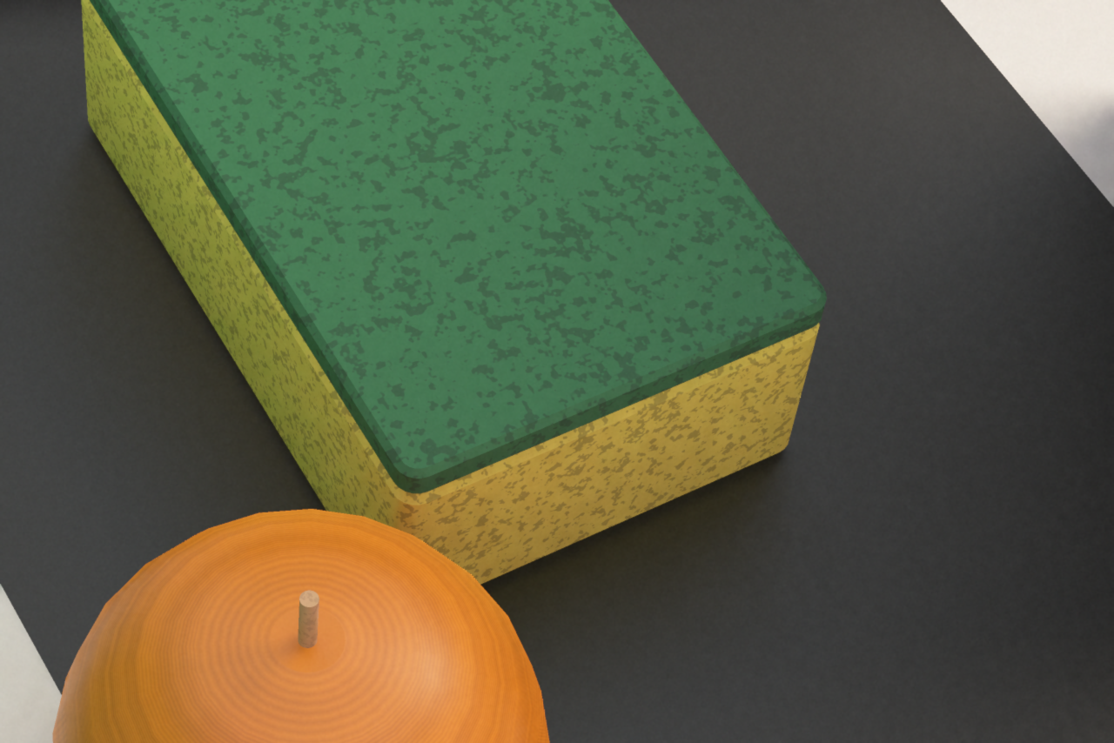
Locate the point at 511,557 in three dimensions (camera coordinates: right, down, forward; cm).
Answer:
(-0.7, 2.9, 47.2)

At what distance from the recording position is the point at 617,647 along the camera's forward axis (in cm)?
47.1

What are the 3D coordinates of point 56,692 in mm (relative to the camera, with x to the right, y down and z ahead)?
(-75, 48, 459)

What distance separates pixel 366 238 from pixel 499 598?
6.0 cm

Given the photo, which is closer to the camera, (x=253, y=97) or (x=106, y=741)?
(x=106, y=741)

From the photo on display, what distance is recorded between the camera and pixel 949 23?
554mm

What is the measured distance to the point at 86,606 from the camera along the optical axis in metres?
0.467

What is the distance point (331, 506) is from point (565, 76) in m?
0.077

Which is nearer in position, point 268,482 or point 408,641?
point 408,641

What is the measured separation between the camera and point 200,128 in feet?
1.546

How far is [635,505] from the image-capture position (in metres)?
0.481

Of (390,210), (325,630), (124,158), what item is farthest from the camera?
(124,158)

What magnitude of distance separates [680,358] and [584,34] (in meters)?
0.065

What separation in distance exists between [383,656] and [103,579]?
88mm

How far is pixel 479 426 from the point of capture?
0.443 metres

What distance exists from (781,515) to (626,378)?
0.050m

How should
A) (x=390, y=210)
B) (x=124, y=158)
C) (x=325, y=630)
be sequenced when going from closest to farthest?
1. (x=325, y=630)
2. (x=390, y=210)
3. (x=124, y=158)

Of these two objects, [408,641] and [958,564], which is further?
[958,564]

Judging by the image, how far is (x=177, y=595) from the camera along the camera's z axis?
1.322 ft

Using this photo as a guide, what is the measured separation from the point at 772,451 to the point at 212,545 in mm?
115

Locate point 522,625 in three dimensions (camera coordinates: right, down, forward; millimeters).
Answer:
(-5, 39, 472)

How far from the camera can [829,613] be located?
0.478 m

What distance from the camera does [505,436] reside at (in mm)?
443
